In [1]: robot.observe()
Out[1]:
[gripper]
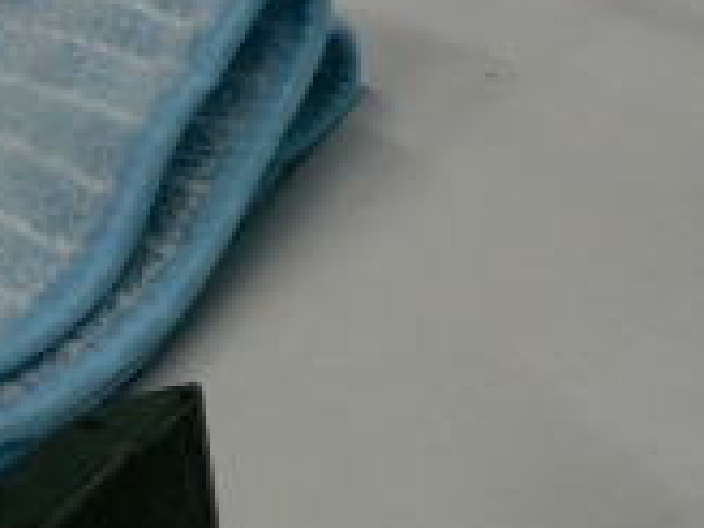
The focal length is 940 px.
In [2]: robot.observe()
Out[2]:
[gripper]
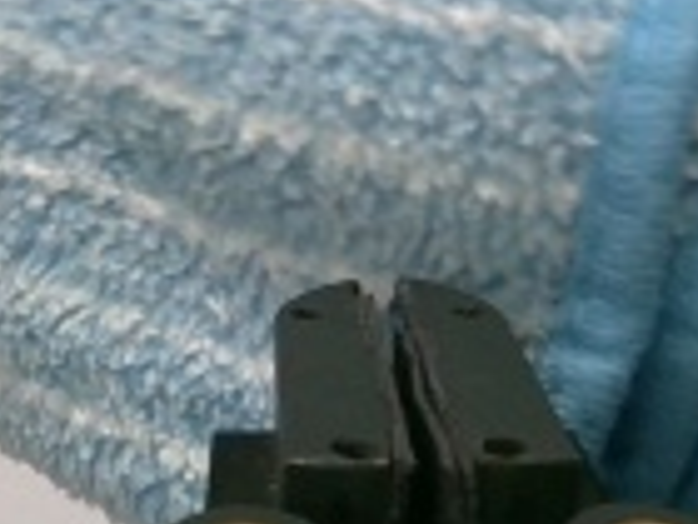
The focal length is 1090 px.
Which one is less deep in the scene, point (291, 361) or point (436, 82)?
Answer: Point (291, 361).
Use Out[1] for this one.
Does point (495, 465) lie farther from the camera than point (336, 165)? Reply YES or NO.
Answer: NO.
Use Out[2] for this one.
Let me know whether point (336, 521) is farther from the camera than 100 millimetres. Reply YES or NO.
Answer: NO.
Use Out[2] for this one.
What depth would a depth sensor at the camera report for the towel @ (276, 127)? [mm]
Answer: 135 millimetres.
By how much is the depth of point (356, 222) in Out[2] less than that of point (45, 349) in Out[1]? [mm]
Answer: 58 millimetres.
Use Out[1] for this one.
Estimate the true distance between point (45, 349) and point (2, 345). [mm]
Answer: 7 millimetres.
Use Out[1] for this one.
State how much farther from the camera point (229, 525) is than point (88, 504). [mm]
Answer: 94 millimetres.
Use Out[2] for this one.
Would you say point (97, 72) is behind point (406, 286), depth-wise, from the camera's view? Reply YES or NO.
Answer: YES.
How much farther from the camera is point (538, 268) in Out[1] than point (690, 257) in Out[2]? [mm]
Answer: 58 millimetres.
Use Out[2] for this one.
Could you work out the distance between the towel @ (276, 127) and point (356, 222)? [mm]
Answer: 15 millimetres.
